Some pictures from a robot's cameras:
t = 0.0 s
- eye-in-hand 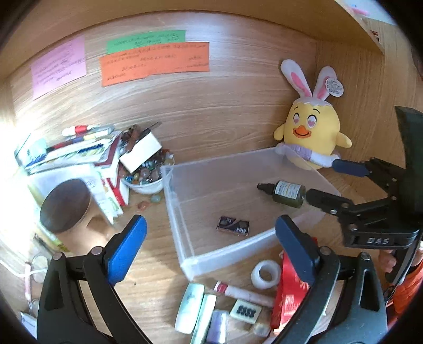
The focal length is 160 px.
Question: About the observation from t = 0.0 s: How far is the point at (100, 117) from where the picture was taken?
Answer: 9.9 inches

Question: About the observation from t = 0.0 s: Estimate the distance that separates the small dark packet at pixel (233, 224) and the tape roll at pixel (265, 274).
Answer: 3.7 inches

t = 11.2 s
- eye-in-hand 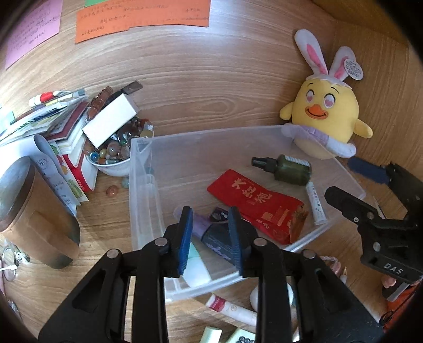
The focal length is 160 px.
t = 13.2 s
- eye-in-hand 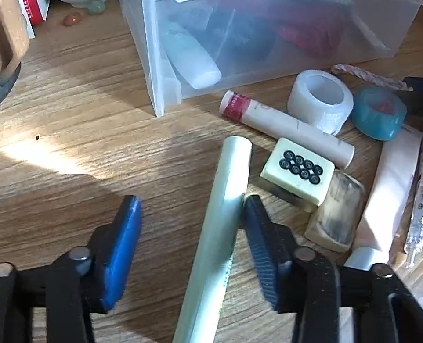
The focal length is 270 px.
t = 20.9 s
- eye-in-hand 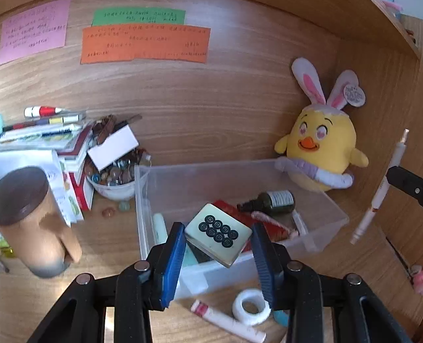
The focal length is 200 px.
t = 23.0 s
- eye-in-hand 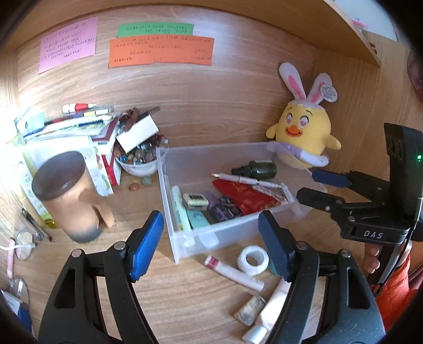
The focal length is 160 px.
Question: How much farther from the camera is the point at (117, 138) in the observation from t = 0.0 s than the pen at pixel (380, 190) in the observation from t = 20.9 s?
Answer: 3.9 inches

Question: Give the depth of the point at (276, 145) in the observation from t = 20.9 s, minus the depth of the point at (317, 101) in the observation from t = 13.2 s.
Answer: 12.0 inches

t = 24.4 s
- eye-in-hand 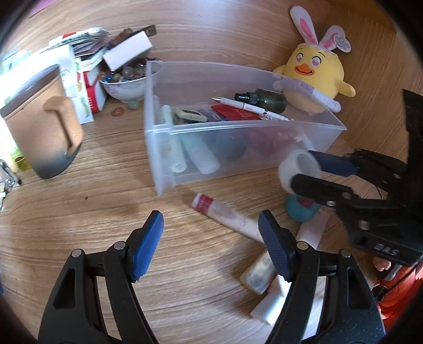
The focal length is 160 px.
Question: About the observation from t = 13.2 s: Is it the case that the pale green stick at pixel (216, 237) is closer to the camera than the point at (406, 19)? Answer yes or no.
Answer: Yes

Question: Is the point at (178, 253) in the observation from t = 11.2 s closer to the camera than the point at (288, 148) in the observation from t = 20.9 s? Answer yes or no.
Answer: Yes

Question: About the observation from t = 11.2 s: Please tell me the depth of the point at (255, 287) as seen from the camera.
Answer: 5.2 inches

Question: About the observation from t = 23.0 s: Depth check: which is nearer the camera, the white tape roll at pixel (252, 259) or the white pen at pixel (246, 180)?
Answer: The white tape roll

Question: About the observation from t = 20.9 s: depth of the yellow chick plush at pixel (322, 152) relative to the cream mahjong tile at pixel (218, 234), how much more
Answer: 8.4 inches

